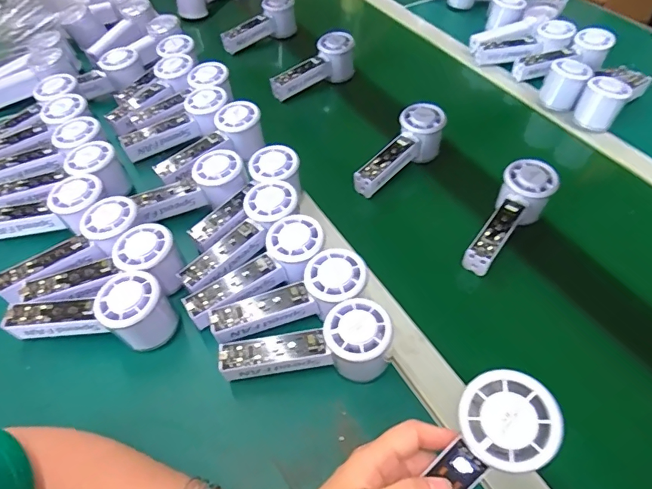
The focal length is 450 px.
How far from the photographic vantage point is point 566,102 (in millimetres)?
684

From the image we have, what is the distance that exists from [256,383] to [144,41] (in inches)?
23.94

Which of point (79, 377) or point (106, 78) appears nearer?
point (79, 377)

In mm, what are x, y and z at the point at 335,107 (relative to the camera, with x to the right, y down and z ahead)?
(18, -246, 803)

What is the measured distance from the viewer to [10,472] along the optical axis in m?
0.261

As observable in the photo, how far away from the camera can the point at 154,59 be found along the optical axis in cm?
69.2

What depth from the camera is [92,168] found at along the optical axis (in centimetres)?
50.9

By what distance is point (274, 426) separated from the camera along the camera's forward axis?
1.278ft

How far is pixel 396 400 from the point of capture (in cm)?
40.2

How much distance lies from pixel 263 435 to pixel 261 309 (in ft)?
0.360

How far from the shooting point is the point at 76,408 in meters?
0.398

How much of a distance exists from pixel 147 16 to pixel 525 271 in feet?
2.572

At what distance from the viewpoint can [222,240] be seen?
1.549 feet

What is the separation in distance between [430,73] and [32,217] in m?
0.745

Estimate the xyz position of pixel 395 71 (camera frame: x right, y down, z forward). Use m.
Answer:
(0.144, -0.359, 0.932)

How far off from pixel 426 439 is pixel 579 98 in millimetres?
586

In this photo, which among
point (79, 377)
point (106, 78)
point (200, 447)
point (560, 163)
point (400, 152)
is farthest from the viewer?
point (560, 163)

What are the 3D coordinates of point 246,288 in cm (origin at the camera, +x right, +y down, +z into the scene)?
(-7.8, 4.3, 43.8)

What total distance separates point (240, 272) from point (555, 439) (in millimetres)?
298

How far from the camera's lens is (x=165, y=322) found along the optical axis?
17.07 inches

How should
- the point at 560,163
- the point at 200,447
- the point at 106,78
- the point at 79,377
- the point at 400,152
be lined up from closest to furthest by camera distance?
the point at 200,447 → the point at 79,377 → the point at 400,152 → the point at 106,78 → the point at 560,163

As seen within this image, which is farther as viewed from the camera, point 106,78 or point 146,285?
point 106,78

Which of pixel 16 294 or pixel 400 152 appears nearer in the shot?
pixel 16 294
